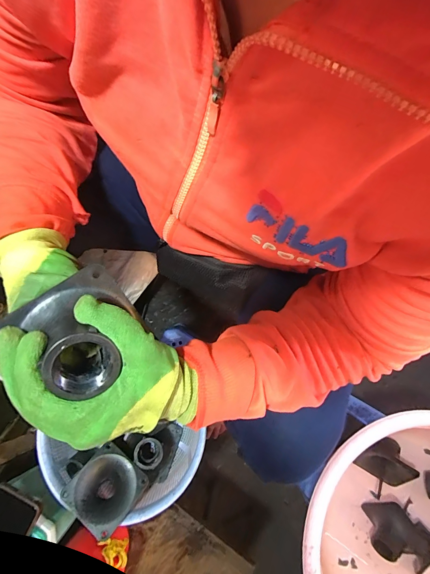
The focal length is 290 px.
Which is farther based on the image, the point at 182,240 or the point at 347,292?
the point at 182,240

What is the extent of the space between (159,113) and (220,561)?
0.729 metres

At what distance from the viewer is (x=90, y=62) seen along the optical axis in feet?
0.604

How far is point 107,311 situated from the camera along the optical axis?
19.3 cm

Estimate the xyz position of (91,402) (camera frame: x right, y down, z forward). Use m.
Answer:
(-0.080, 0.075, 0.186)

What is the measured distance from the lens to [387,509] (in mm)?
511

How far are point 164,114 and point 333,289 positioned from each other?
0.210 meters

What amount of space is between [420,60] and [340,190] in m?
0.063

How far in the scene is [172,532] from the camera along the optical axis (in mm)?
564

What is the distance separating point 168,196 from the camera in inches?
9.73

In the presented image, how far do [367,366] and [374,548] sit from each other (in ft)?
1.522

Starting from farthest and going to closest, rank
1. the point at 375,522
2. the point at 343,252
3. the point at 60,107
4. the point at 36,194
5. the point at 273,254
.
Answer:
the point at 375,522
the point at 60,107
the point at 36,194
the point at 273,254
the point at 343,252

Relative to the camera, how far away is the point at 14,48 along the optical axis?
0.220 m

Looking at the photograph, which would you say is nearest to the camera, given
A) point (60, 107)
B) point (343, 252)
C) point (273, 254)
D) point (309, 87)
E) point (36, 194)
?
point (309, 87)

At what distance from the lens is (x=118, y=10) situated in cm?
15.1

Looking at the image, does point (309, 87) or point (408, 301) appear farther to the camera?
point (408, 301)

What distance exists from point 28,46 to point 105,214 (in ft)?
0.686

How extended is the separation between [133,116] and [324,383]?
27.2 centimetres

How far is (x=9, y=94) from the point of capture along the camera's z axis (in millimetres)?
270

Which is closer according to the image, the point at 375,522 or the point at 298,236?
the point at 298,236

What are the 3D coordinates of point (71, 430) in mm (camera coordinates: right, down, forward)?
(-89, 89, 179)

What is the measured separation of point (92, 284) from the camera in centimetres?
21.7

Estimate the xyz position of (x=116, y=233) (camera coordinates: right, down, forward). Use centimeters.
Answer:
(-14.7, -7.9, 42.9)
